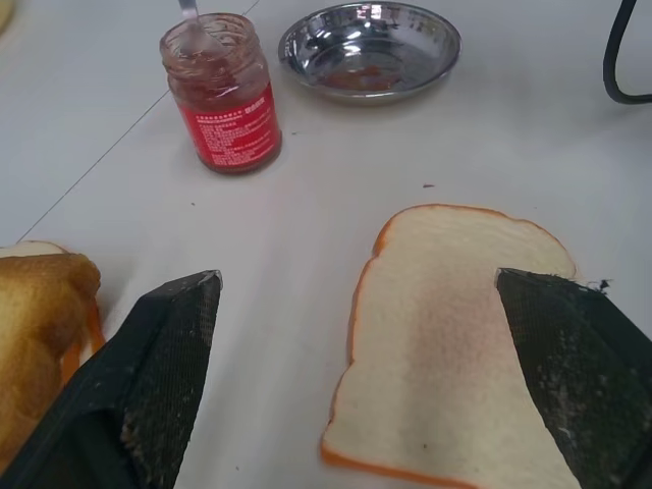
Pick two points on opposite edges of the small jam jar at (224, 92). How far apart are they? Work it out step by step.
Physical span ≈ 5.3 cm
Opposite edges: (179, 108), (269, 78)
Span in the image = √((269 − 179)² + (108 − 78)²) = 95 px
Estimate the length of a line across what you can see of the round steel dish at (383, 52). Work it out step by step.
Physical span ≈ 13.5 cm
Opposite edges: (278, 52), (458, 52)
Span in the image = 458 − 278 = 180 px
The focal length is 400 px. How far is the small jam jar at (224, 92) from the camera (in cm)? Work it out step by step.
Depth = focal length × physical span / span in the image = 400 × 5.3 / 95 = 22.3 cm
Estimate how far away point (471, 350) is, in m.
0.168
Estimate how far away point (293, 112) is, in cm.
29.5
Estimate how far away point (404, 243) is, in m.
0.203
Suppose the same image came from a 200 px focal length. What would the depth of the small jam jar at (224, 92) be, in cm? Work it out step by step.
Depth = focal length × physical span / span in the image = 200 × 5.3 / 95 = 11.2 cm
